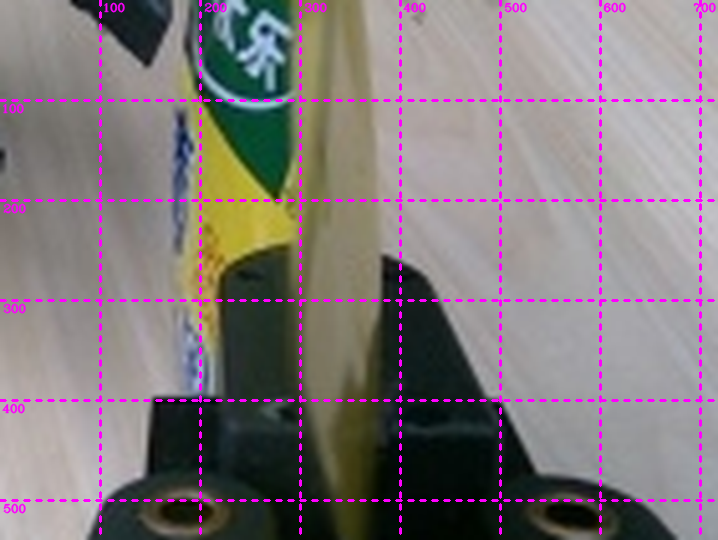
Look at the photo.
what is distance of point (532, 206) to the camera 332 mm.
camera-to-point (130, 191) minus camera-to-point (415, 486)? 278 mm.
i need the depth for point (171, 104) 379 mm.
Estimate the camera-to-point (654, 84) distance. 356 mm.
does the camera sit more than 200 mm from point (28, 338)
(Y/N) Y.
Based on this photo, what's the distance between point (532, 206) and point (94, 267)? 133 mm.
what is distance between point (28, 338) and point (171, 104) 102 mm.
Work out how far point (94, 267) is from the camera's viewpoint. 337 mm.
